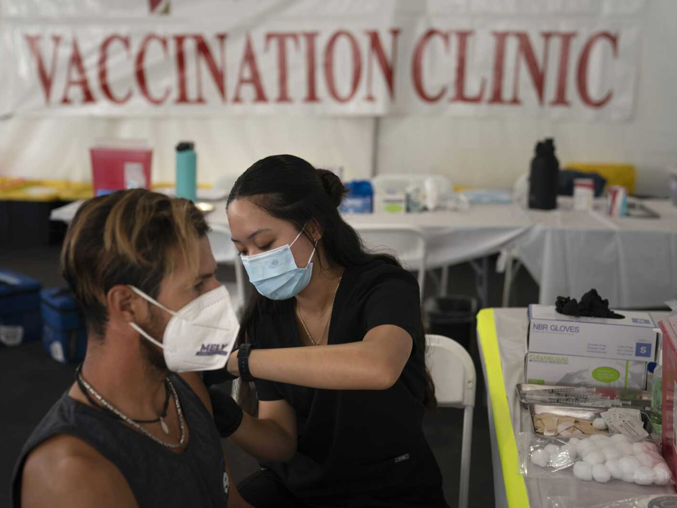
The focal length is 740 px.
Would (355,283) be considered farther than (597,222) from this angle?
No

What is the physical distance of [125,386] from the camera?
3.65ft

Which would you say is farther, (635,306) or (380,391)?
(635,306)

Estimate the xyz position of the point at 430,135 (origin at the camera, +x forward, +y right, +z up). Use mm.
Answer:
(4849, 602, 777)

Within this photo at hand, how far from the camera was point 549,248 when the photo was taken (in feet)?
9.89

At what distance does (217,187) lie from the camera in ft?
12.7

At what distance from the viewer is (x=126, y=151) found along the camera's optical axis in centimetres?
340

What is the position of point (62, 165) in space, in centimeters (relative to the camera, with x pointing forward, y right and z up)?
(530, -199, 64)

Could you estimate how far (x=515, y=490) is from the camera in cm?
119

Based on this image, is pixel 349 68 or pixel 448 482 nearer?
pixel 448 482

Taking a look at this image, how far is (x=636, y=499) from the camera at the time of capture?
3.62ft

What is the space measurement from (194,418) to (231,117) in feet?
13.0

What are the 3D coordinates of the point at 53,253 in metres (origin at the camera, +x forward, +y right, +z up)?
(5.07, -1.97, 0.00)

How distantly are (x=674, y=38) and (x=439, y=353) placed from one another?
3707 mm

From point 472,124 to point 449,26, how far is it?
633 mm

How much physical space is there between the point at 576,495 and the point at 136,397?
27.5 inches

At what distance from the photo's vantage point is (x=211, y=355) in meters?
1.15

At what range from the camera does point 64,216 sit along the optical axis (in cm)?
322

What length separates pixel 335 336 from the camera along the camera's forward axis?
147cm

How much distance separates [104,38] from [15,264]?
162cm

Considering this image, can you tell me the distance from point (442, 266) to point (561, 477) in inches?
106

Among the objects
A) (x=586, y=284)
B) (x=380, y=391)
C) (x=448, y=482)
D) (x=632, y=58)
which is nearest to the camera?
(x=380, y=391)

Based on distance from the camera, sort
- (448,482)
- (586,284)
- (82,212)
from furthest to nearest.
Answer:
(586,284) > (448,482) > (82,212)
